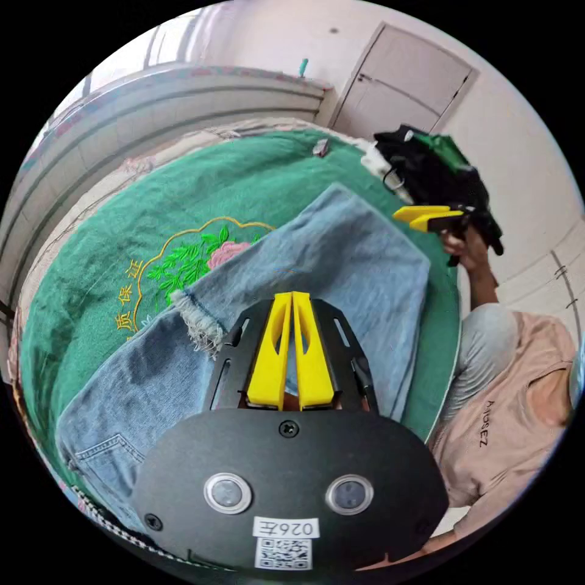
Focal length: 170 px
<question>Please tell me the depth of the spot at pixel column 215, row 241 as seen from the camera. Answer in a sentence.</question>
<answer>It's about 240 mm away.</answer>
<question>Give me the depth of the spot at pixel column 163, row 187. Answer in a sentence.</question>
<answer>It's 245 mm away.</answer>
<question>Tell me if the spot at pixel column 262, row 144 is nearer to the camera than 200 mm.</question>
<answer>No.</answer>
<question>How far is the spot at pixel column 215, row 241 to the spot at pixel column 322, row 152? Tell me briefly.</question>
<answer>About 519 mm apart.</answer>
